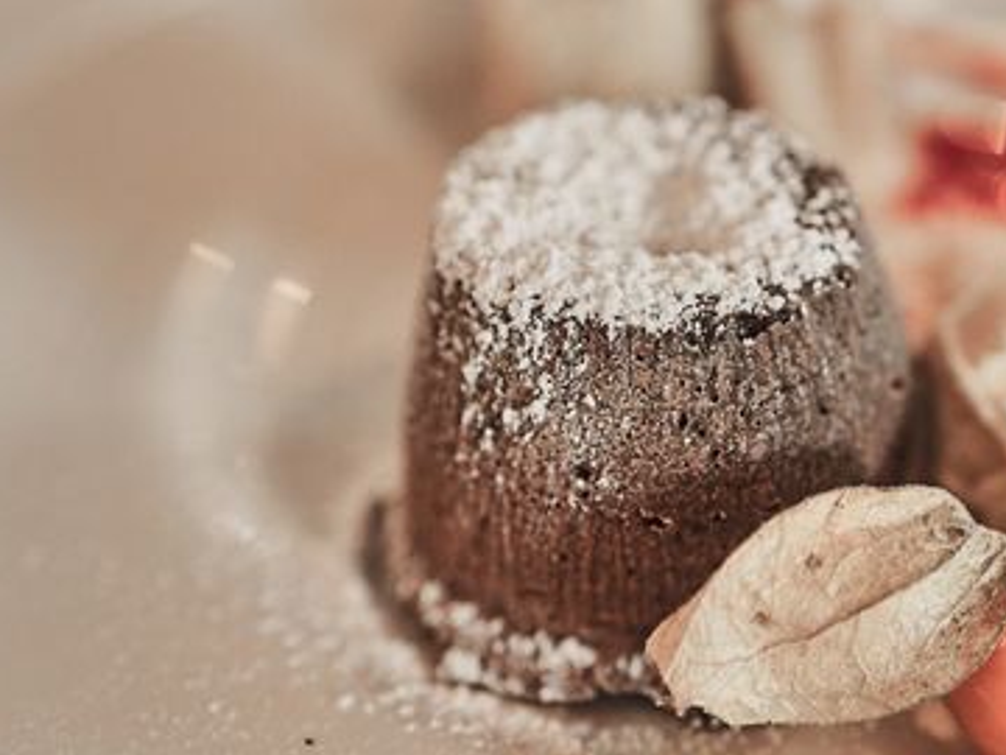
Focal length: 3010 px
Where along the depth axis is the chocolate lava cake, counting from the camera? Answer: 26.9 centimetres
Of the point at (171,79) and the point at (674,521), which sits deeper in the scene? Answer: the point at (171,79)
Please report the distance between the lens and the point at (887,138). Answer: 36.6 centimetres
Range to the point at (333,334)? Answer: 32.5 centimetres
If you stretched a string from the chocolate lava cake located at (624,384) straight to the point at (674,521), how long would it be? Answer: 1.3 centimetres
